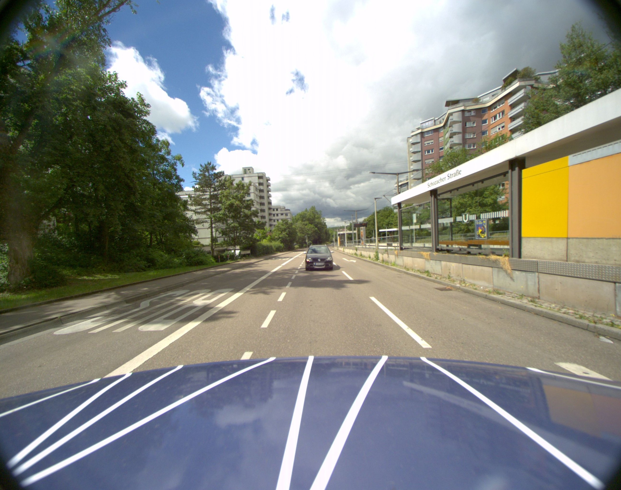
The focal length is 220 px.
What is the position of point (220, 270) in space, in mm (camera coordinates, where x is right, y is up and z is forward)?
(-6257, -1552, 14955)

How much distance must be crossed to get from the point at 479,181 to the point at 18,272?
53.3 ft

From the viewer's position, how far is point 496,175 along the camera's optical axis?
609 cm

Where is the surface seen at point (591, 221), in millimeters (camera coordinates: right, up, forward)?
(4880, 459, 3798)

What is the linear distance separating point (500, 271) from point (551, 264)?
4.03 feet

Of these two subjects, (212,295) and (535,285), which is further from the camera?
(212,295)

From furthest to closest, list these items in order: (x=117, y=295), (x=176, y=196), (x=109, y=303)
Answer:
(x=176, y=196) → (x=117, y=295) → (x=109, y=303)

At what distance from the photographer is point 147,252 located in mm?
18016

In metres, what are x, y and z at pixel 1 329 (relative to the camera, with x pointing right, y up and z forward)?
(-6.41, -1.70, 4.50)

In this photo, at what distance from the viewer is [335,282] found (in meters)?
9.24

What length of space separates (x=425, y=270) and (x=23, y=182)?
1469 centimetres

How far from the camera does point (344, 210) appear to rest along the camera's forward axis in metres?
55.5

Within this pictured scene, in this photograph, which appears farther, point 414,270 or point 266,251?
point 266,251

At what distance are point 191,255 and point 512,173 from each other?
20.8m

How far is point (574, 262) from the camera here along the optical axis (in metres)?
4.09

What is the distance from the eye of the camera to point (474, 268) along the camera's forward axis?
660 cm

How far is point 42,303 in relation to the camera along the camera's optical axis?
6198 millimetres

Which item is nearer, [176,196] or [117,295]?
[117,295]

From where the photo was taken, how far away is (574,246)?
407 centimetres

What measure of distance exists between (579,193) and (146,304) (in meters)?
10.7

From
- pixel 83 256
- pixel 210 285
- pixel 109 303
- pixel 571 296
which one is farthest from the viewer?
pixel 83 256

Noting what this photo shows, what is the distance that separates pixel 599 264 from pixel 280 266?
15.3 meters

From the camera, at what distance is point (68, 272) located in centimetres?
1134
